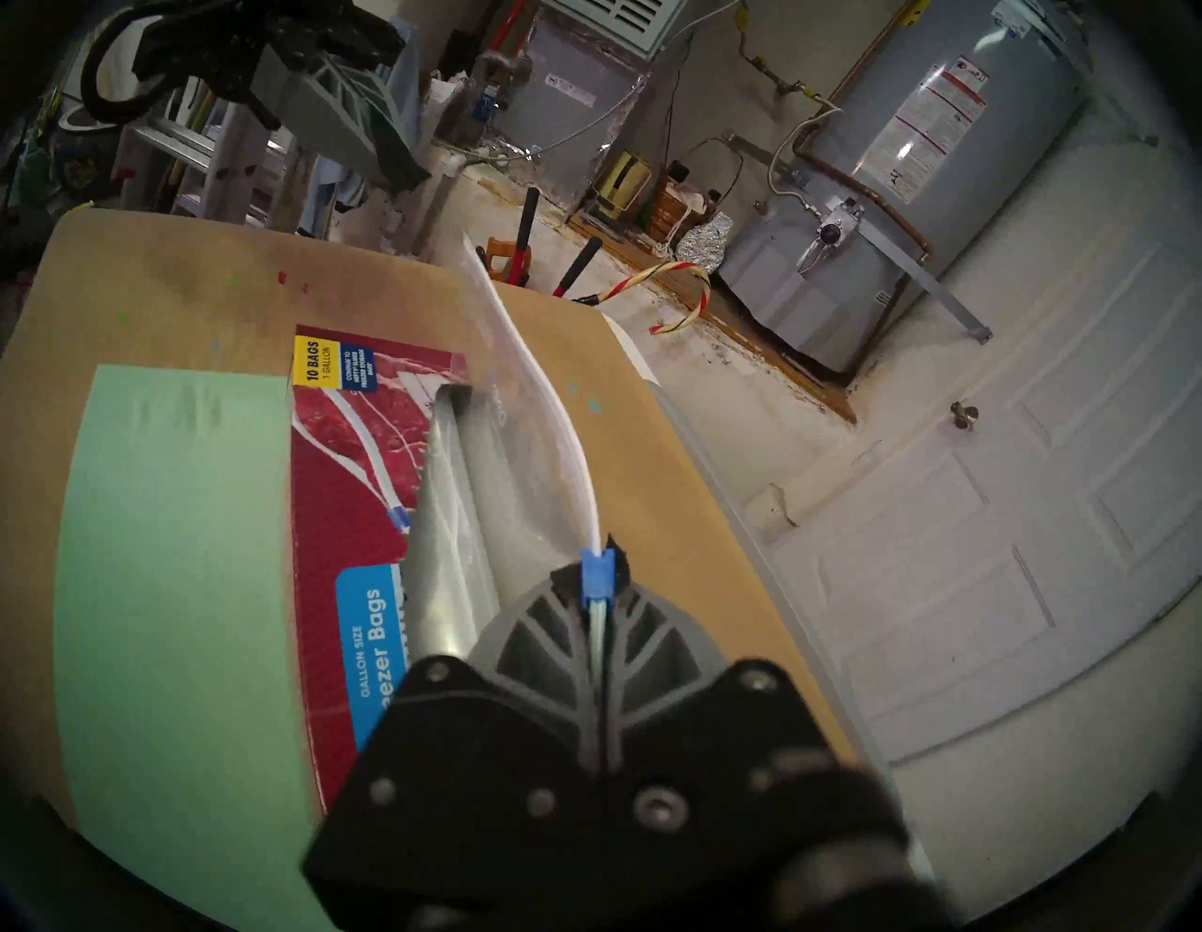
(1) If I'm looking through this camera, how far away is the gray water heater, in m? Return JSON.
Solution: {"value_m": 1.025}
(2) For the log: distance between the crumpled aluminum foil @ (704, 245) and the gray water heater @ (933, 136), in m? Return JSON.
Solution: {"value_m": 0.747}
